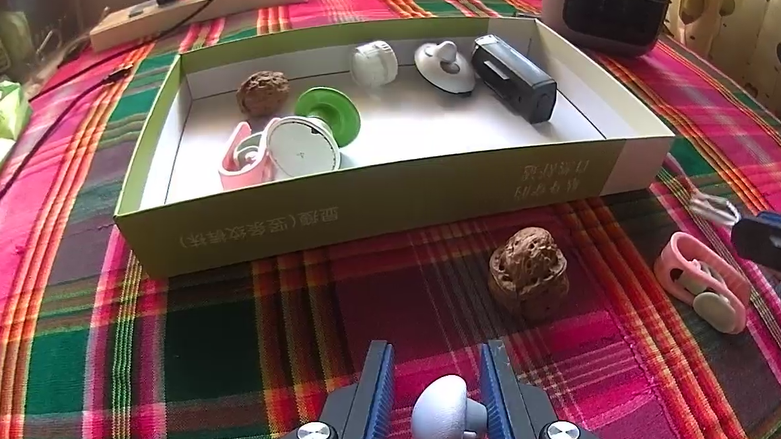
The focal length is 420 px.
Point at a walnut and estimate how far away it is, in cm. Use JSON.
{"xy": [528, 272], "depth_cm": 12.7}
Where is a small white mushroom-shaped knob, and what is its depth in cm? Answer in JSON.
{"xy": [446, 430], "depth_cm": 9.4}
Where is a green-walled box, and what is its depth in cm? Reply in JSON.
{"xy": [368, 208], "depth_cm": 14.7}
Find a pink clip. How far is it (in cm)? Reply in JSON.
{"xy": [701, 282], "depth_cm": 14.2}
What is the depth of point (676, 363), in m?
0.135
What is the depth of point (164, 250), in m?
0.127
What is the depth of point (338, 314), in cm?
14.0
